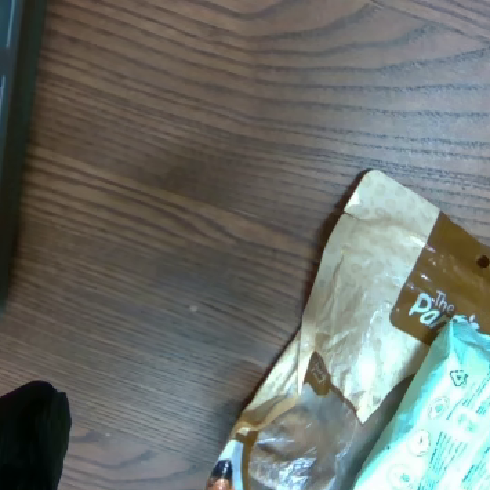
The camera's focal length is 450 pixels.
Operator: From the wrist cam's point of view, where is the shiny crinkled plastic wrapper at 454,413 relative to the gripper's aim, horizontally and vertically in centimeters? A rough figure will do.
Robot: Translate 9 centimetres to the right and 9 centimetres down.
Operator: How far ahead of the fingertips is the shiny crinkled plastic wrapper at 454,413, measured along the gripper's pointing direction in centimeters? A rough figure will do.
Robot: Approximately 9 centimetres.
